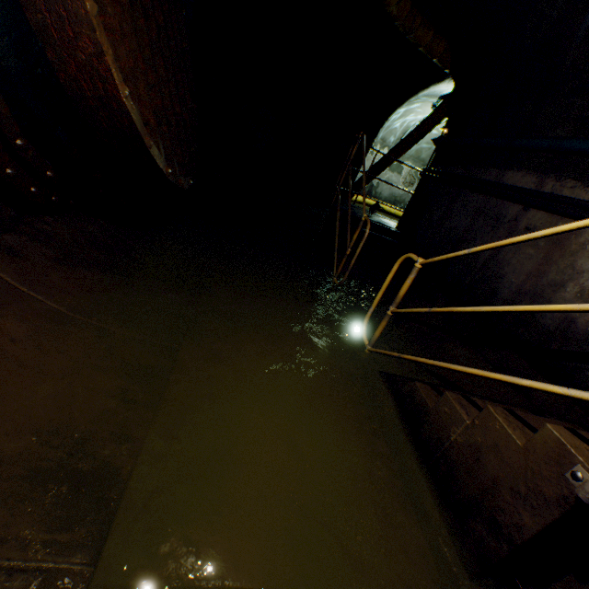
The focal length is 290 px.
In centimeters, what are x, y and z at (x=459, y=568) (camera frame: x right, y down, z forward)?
(85, 141, 152)

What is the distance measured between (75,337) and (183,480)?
42.9 inches

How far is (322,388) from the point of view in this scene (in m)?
2.52

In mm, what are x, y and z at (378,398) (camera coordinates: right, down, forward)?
(709, 880, 2480)

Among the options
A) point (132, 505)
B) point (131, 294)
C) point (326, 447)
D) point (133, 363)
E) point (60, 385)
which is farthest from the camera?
point (131, 294)

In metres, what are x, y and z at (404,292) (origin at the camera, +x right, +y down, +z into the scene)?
(0.98, -0.02, 2.62)

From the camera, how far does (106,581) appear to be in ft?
3.70

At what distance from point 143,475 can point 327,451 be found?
3.66ft

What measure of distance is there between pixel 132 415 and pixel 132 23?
2392mm

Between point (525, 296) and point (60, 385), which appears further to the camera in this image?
point (525, 296)

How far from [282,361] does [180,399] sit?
0.95 m

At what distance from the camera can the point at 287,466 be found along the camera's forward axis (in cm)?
180

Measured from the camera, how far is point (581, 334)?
8.20ft

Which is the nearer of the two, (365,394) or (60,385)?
(60,385)

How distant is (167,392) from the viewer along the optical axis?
76.2 inches

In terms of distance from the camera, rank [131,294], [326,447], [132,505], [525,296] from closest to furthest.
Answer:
[132,505]
[326,447]
[131,294]
[525,296]

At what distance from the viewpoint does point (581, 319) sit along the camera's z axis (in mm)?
2525

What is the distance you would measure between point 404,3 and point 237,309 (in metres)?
6.55

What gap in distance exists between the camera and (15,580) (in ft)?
3.16

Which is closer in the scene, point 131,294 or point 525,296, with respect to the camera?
point 131,294

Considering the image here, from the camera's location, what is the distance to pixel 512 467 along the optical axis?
1.43 metres

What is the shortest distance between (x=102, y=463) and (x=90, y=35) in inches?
77.0

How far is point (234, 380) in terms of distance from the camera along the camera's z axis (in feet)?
7.33
